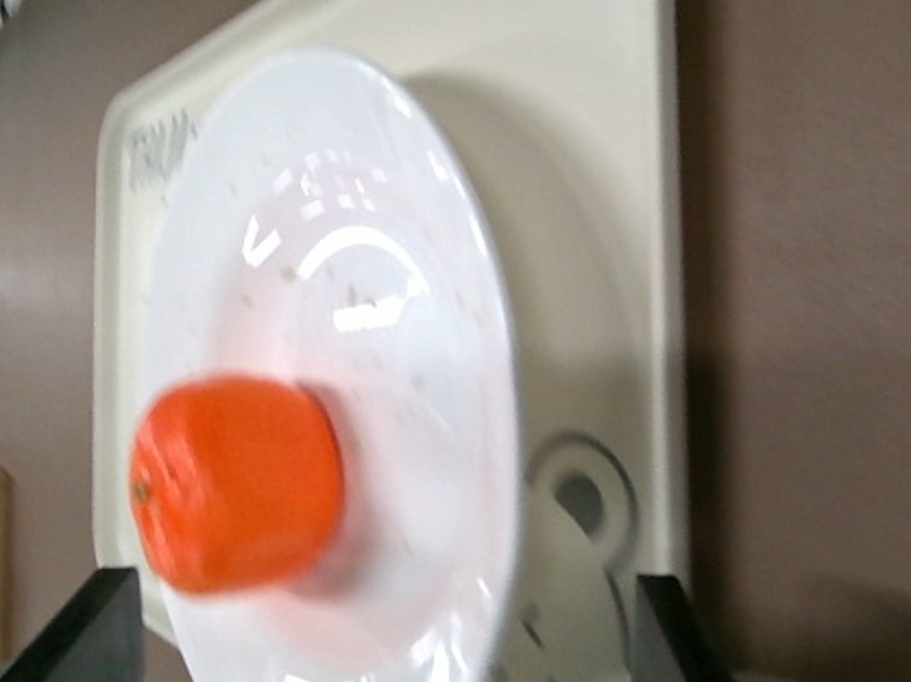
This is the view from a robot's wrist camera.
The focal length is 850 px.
The spot occupied by the orange near [234, 463] is where the white plate near [325, 262] needs to end up; what move in the camera's left/right, up/down and forward/back directions gets it there? Report lengths in m. Positive means left and up and forward.
Answer: 0.024, -0.061, -0.026
Is the orange near [234, 463] over 0.1 m across?
Answer: No
